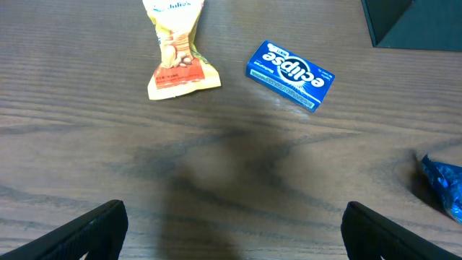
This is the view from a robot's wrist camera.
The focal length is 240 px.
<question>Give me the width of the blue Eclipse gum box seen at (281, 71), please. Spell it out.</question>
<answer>four centimetres</answer>
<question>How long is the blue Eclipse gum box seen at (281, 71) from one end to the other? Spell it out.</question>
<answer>eight centimetres</answer>
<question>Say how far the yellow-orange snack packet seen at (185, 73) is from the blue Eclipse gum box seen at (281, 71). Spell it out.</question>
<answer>nine centimetres</answer>
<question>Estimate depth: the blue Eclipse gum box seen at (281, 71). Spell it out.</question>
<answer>twenty-two centimetres</answer>
